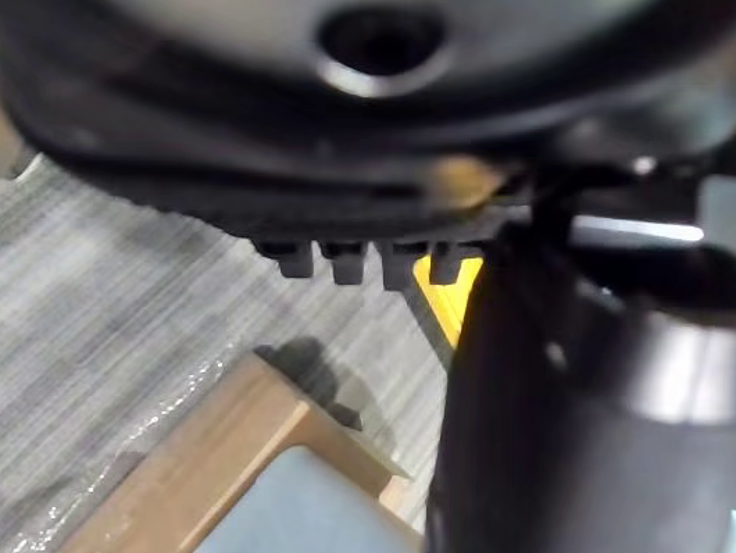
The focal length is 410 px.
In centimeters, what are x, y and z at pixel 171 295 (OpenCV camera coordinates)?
(-32.8, 3.4, 70.1)

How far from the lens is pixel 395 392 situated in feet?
3.701

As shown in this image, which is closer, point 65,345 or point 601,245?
point 601,245

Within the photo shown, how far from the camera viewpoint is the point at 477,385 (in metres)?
0.063

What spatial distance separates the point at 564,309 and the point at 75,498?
897mm

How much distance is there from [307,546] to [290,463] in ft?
0.411

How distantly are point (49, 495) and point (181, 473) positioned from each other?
0.241 metres

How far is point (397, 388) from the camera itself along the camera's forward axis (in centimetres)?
113.1

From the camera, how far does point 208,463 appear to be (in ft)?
2.037

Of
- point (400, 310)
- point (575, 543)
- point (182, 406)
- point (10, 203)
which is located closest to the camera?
point (575, 543)

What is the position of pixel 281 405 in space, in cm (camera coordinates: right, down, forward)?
(-13.5, 20.2, 63.6)

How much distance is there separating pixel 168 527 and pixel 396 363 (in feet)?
2.122

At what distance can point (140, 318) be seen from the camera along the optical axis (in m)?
0.682

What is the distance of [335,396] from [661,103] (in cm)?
100.4

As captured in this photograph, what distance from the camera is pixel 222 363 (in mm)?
787

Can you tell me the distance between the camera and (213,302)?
0.748m

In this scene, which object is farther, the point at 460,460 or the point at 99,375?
the point at 99,375

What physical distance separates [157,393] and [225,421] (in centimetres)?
16.1

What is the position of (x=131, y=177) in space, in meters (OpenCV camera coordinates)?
(-0.029, -0.012, 0.054)

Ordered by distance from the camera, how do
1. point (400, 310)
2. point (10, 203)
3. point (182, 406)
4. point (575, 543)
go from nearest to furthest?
point (575, 543) → point (10, 203) → point (182, 406) → point (400, 310)

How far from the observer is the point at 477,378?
6.3 cm

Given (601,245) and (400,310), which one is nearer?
(601,245)

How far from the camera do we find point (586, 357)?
1.74 inches
